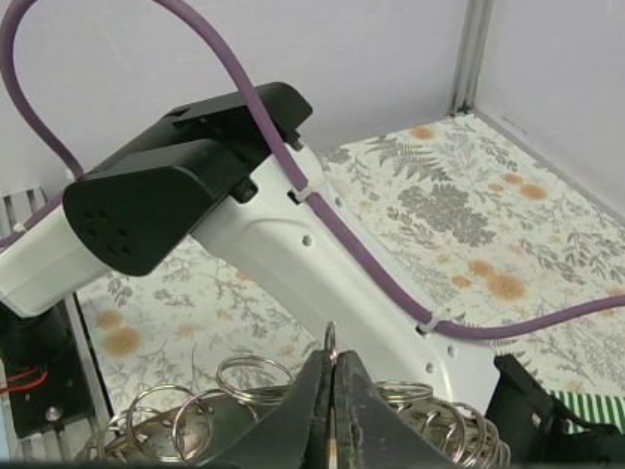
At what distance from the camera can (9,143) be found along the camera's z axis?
2.576ft

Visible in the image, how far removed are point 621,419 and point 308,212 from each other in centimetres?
44.6

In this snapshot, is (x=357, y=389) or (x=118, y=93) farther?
(x=118, y=93)

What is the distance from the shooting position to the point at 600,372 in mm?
602

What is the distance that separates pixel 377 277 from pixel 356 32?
708 mm

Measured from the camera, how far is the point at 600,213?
0.822 m

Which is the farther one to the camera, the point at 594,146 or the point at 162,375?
the point at 594,146

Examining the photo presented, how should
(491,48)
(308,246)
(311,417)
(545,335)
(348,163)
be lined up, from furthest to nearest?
1. (491,48)
2. (348,163)
3. (545,335)
4. (308,246)
5. (311,417)

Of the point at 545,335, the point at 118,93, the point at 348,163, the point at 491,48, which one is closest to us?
the point at 545,335

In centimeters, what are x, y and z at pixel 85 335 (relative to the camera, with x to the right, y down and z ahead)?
(-24.6, 11.0, 63.4)

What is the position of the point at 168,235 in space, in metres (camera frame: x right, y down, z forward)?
(-0.069, 0.001, 0.287)

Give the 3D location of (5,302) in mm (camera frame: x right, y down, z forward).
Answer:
(-259, 58, 497)

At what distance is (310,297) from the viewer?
0.294m

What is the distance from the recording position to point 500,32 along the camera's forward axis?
97.3 centimetres

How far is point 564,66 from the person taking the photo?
2.849ft

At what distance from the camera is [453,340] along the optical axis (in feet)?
1.018

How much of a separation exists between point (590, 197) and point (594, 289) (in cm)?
20.4

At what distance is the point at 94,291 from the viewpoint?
68.6 centimetres

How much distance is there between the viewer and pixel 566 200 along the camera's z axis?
2.763 ft

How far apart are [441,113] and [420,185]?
0.952 feet

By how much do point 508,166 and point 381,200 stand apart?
0.749ft

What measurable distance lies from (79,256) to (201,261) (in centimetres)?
32.2

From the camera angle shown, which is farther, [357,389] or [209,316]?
[209,316]
